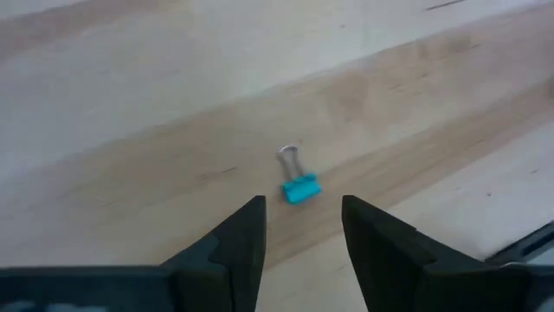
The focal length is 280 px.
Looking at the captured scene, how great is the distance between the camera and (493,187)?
0.545ft

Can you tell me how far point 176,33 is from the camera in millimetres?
103

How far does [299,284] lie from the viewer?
5.45 inches

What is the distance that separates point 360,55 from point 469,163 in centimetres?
9.2

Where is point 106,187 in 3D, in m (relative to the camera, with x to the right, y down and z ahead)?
(-0.066, 0.011, 0.105)

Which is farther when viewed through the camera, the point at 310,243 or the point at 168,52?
the point at 310,243

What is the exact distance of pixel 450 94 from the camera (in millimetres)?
144

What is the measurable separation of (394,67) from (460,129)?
0.181 feet

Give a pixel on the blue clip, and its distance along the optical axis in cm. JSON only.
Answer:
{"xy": [301, 185], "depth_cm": 12.5}

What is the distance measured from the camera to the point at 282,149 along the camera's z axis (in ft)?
0.404

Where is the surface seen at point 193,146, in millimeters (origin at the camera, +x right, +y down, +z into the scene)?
(-34, -5, 112)

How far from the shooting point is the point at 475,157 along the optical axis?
15.7 cm

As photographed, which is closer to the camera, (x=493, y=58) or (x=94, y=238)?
(x=94, y=238)

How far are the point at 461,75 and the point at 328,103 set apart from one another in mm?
77

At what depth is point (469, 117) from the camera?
0.151 metres

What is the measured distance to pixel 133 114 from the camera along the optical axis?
0.104 metres

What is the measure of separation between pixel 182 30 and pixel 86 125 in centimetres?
4.8

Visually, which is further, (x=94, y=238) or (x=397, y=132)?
(x=397, y=132)
